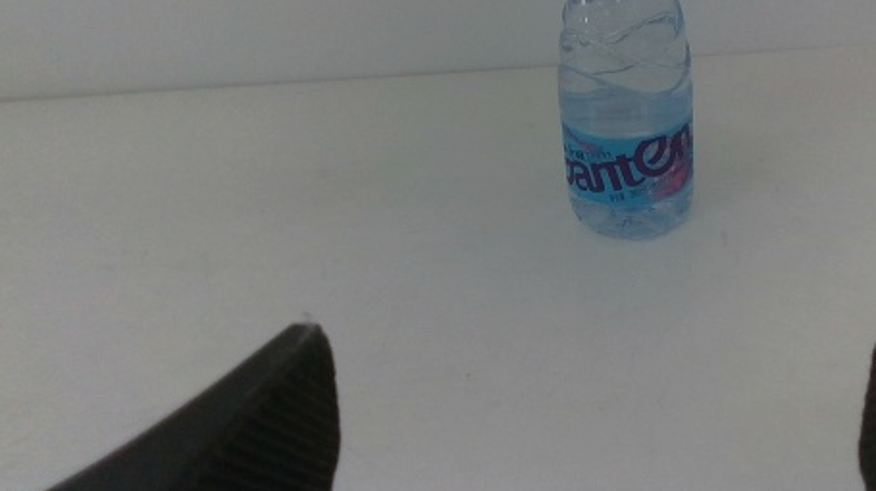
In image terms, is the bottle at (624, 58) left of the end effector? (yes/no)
no

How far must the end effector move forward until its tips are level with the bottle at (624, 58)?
28 cm

